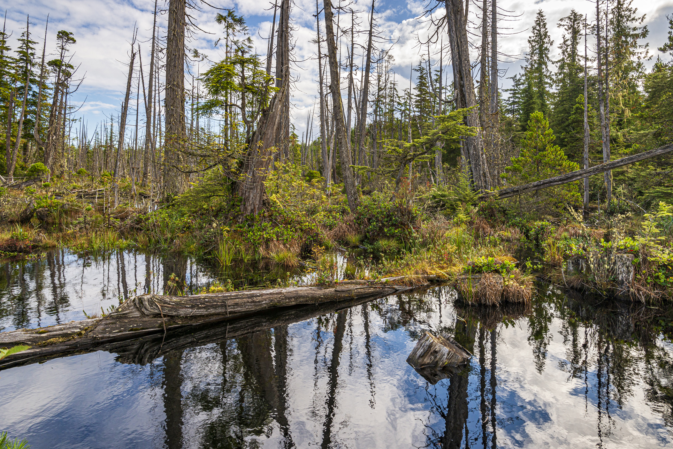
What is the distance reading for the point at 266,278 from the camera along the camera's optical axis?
7.40m

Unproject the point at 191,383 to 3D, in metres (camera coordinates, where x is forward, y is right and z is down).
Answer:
(3.56, -1.49, 1.65)

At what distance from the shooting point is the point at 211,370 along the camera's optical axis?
3.80m

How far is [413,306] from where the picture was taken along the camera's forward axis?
5.99 m

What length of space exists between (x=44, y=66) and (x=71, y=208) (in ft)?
58.1

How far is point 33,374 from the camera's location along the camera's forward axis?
12.6 feet

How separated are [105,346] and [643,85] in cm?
2864

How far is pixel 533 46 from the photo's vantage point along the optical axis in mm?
26516

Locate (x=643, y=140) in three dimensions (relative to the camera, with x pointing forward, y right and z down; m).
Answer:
(13.88, 13.29, -3.63)

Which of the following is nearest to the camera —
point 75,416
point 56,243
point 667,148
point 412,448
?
point 412,448

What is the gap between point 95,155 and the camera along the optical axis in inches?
1560

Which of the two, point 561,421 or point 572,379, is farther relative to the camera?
point 572,379

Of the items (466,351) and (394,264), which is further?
(394,264)

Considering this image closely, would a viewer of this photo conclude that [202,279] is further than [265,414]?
Yes

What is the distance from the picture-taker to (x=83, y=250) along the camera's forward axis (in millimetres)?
10610

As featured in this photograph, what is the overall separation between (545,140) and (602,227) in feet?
27.6

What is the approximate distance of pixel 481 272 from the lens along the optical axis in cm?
636

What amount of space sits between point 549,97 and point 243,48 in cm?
2743

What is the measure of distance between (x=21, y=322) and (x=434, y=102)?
31855 millimetres

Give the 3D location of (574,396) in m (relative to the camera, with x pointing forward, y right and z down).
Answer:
(3.13, 2.34, 1.69)

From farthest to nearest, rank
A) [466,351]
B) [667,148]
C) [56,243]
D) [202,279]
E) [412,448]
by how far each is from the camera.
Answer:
[56,243] → [667,148] → [202,279] → [466,351] → [412,448]

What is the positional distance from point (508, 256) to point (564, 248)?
199 centimetres

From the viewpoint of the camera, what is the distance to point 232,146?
32.0 ft
